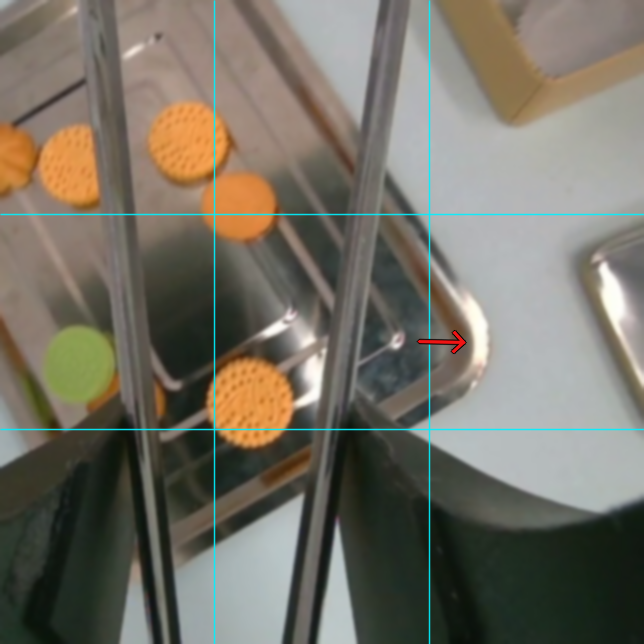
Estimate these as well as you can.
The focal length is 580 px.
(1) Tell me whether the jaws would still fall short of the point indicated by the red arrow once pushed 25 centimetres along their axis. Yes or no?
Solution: no
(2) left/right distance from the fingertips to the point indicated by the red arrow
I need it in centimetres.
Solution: Measured sideways from the fingers, the position of the point indicated by the red arrow is 12.4 centimetres right.
